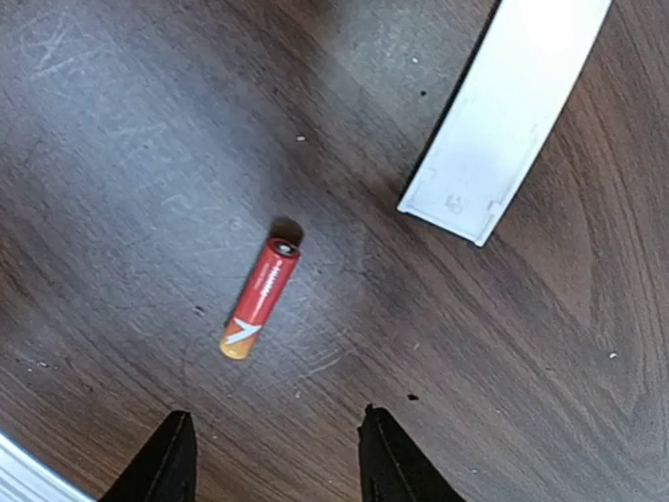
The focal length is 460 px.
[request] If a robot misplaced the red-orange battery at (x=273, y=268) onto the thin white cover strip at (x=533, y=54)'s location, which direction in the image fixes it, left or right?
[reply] left
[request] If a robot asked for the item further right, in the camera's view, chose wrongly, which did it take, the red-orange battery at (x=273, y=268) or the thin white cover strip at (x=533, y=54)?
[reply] the red-orange battery
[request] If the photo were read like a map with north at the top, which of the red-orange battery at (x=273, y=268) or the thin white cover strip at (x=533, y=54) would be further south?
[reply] the red-orange battery
